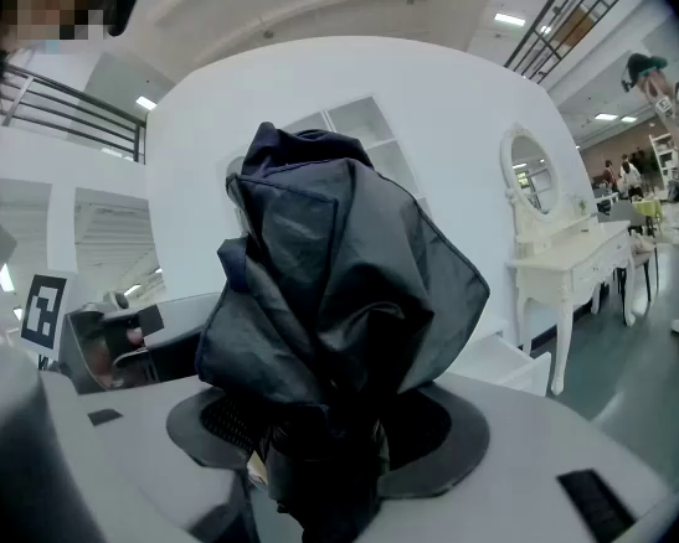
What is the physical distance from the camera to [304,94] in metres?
0.954

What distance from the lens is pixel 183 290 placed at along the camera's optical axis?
129.5cm

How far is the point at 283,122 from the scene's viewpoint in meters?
1.011

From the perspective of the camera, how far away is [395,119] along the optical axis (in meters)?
0.950

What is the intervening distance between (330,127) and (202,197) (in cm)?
107.8

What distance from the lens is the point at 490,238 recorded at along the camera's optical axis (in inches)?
38.57

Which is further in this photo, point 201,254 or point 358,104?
point 201,254

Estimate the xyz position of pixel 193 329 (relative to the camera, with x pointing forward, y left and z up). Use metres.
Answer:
(0.107, 0.102, -0.041)

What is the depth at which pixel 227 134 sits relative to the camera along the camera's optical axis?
3.488 ft

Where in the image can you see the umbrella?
(345,259)

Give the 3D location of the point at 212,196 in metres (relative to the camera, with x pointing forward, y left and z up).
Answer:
(1.164, 0.932, 0.556)

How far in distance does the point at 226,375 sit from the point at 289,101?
152.1 cm

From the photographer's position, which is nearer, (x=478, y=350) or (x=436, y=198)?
(x=478, y=350)

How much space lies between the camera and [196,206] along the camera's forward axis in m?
1.191

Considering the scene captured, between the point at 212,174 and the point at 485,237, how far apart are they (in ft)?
6.310

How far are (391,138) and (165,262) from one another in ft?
6.454

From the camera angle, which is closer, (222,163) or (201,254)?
(222,163)

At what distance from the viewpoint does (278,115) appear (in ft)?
3.290
